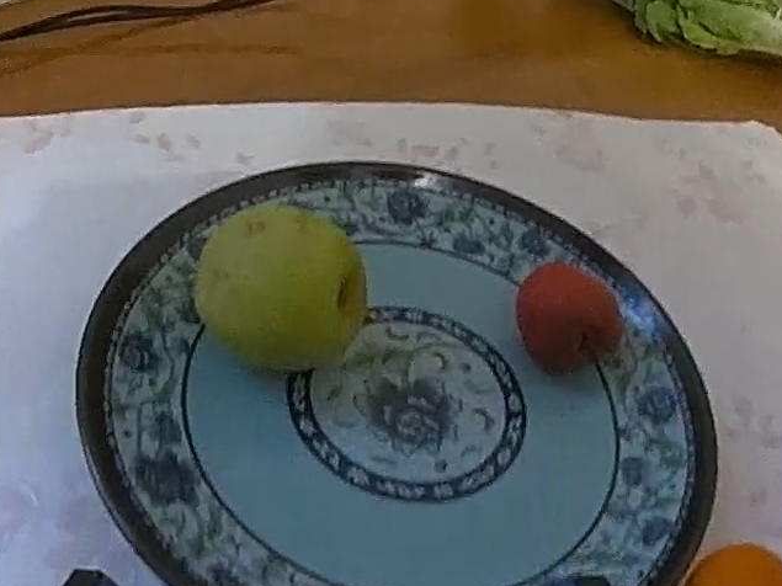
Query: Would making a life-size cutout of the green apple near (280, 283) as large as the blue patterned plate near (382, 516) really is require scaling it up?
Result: yes
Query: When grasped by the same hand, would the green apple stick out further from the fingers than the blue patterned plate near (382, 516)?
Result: no
